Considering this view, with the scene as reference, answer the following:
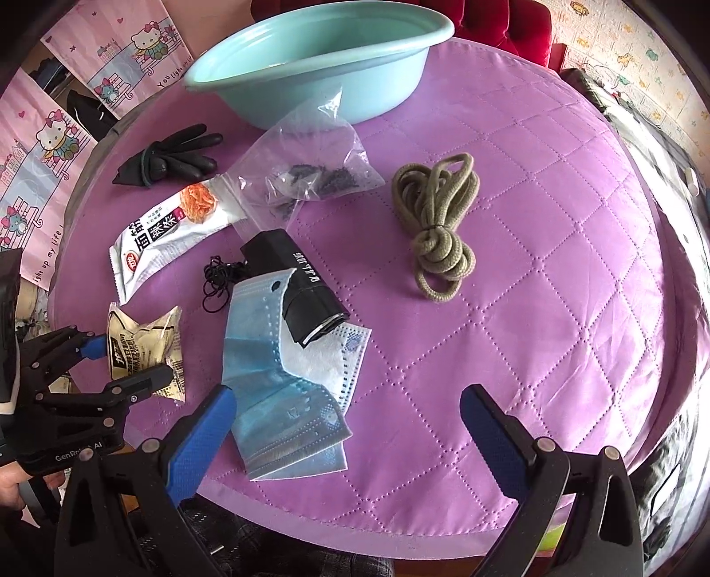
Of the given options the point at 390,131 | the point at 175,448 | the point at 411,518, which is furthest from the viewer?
the point at 390,131

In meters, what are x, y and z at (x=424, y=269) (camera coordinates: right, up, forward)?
(0.046, 0.024, 0.162)

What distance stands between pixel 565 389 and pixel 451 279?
0.349 feet

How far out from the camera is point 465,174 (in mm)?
140

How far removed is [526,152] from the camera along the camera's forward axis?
17.8cm

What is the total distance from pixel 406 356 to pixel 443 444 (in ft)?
0.188

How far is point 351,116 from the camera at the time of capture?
0.195 meters

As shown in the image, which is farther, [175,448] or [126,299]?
[126,299]

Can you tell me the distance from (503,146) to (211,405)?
0.913ft

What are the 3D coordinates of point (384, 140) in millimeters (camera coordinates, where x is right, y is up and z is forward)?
(30, 146, 205)

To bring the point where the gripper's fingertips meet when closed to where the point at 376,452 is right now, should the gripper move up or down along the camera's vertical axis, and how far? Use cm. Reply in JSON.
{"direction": "down", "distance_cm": 4.8}

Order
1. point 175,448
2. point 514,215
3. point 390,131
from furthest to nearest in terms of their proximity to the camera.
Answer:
point 390,131, point 514,215, point 175,448

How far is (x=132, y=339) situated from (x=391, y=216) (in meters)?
0.212

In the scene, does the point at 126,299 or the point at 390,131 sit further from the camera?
the point at 390,131

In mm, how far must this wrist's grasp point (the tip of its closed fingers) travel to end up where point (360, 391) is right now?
29

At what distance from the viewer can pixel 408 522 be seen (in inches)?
5.06

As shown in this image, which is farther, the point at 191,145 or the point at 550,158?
the point at 191,145

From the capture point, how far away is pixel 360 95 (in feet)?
0.550

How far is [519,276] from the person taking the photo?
5.99 inches

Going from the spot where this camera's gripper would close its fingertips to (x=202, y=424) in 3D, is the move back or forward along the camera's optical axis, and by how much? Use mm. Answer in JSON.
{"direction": "back", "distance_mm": 52}

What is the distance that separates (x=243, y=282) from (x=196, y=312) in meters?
0.075

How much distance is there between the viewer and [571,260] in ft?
0.481

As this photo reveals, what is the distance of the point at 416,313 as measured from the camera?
6.28 inches

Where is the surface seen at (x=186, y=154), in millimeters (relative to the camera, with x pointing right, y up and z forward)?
(-172, 161, 215)

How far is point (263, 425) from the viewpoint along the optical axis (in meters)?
0.134

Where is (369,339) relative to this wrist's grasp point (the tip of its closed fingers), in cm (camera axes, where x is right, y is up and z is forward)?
(1.1, 1.8, 3.2)

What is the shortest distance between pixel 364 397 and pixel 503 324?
0.312ft
